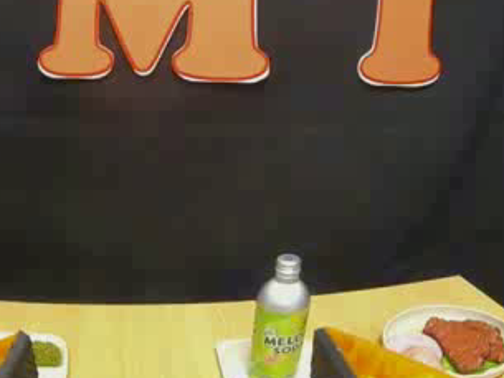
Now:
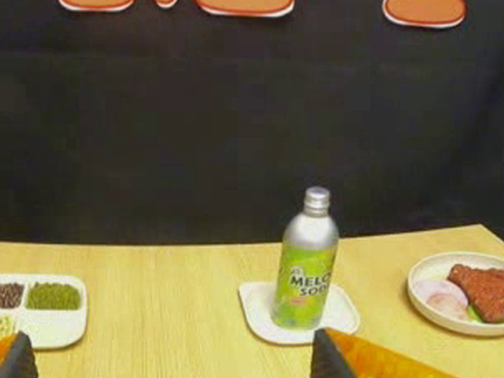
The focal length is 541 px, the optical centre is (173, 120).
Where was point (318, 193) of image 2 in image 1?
[288, 260]
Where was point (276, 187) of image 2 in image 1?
[252, 247]
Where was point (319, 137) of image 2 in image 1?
[295, 198]
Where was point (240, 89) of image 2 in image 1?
[217, 152]
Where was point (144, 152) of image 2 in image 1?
[124, 213]
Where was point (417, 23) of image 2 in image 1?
[392, 84]
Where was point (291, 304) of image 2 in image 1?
[265, 362]
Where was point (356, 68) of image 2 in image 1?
[330, 128]
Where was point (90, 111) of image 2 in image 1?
[70, 173]
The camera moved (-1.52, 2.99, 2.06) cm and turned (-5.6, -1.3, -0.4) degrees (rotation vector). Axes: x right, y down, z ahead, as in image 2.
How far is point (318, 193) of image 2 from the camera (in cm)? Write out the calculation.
Match in image 1: (288, 260)
Lens distortion: too large to triangulate
Depth ≈ 53.4 cm
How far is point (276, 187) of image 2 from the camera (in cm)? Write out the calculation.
Match in image 1: (252, 247)
Lens distortion: too large to triangulate
Depth ≈ 88.3 cm
